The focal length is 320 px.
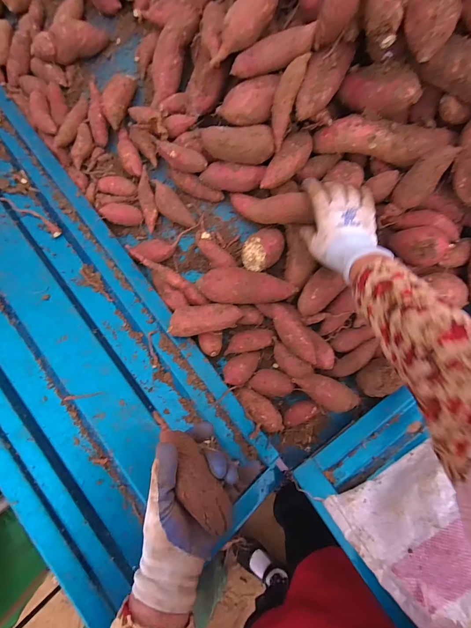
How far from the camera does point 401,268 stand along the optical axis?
0.36 meters

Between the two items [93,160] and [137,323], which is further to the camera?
[93,160]

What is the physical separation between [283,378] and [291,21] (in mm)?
531

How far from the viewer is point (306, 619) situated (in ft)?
1.68

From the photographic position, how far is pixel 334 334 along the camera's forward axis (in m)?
0.53

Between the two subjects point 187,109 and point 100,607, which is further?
point 187,109

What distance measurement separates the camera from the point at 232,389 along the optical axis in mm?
511

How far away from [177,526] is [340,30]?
2.034ft

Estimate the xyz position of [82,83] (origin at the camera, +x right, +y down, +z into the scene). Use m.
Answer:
(-0.290, -0.437, 0.615)

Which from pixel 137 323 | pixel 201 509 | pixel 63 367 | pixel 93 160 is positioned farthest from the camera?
pixel 93 160

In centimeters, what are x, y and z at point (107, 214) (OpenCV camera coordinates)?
(-21.8, -16.9, 55.1)

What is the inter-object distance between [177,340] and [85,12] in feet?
2.19

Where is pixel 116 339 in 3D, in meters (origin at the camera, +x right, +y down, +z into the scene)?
(-0.189, 0.040, 0.514)

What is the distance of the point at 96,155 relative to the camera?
0.58 metres

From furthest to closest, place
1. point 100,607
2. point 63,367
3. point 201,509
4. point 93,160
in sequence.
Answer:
point 93,160, point 63,367, point 100,607, point 201,509

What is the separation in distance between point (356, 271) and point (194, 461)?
11.12 inches

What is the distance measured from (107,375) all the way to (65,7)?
682mm

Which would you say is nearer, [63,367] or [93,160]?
[63,367]

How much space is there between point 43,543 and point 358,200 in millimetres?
596

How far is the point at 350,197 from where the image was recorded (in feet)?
1.52

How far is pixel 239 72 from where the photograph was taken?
0.47m

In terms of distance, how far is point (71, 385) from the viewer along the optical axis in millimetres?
457

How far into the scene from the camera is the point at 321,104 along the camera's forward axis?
0.47 m
